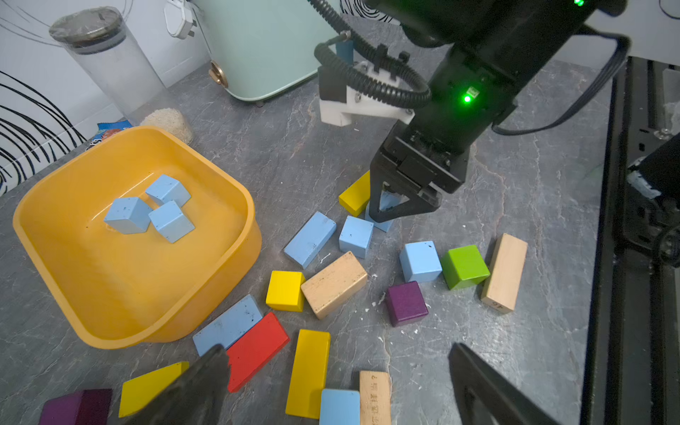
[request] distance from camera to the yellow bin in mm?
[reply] Approximately 259mm.
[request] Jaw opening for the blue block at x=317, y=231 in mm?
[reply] Approximately 32mm.
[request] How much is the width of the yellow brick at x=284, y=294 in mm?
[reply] Approximately 32mm.
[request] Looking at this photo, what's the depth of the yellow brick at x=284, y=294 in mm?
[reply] Approximately 222mm.
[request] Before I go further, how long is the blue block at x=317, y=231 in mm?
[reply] Approximately 59mm.
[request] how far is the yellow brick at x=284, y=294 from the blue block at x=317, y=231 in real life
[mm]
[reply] Approximately 77mm.
